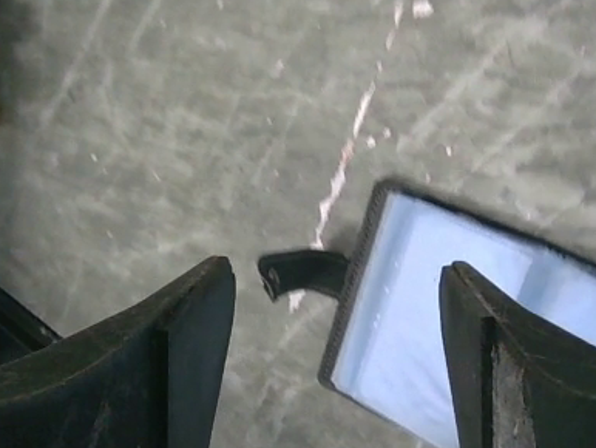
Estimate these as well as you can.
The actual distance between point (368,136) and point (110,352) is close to 19cm.
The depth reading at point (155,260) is 34cm.
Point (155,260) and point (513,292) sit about 20cm from each other.
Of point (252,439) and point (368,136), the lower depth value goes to point (368,136).
